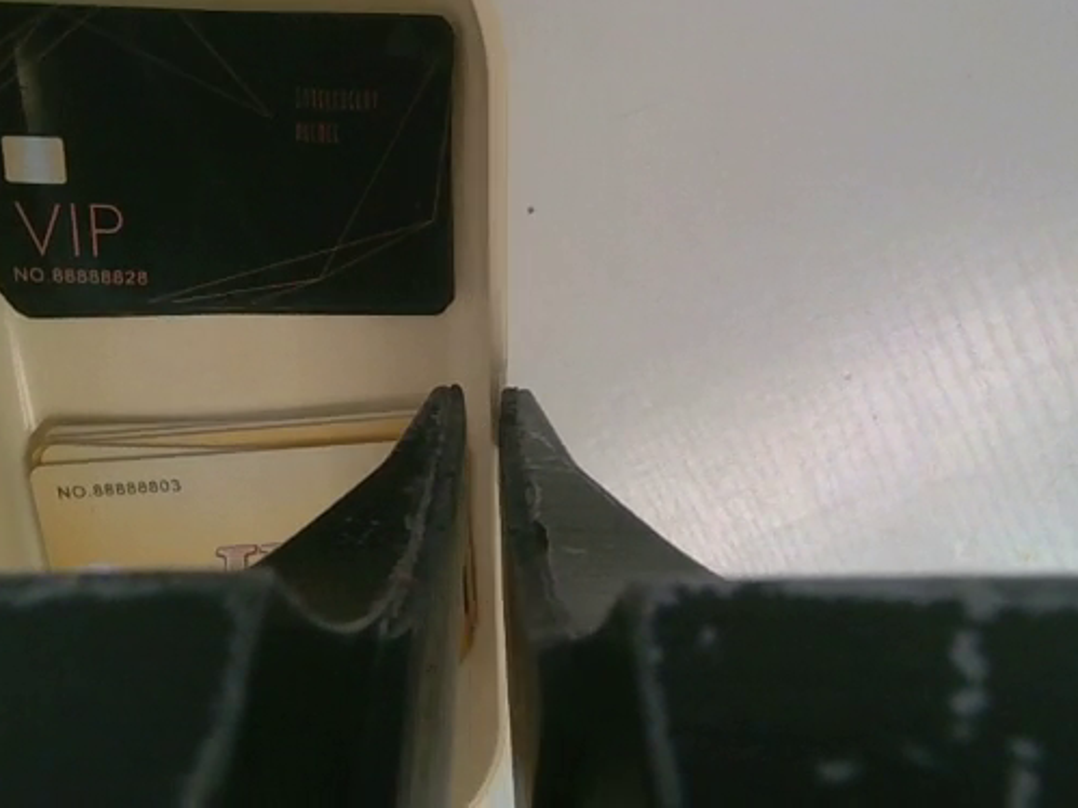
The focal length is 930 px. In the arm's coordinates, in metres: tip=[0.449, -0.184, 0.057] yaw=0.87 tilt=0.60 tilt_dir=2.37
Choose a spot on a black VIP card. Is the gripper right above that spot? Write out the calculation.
Black VIP card: pixel (214, 147)
Going straight down, the gripper lands at: (473, 330)
Error right in the image ≈ -0.046 m
Error up in the image ≈ 0.038 m
Image right, in the arm's axes = (cos(yaw), sin(yaw)) = (cos(0.87), sin(0.87)) = (0.645, 0.764)
Image up, in the arm's axes = (-sin(yaw), cos(yaw)) = (-0.764, 0.645)
Move = error right × image right + error up × image up = -0.046 × (0.645, 0.764) + 0.038 × (-0.764, 0.645) = (-0.059, -0.011) m
Goal = tip + move = (0.449, -0.184) + (-0.059, -0.011) = (0.390, -0.195) m
Distance to move = √((-0.059)² + (-0.011)²) = 0.060 m
Lined up (within 0.02 m)? 0.060 ≥ 0.02, so no
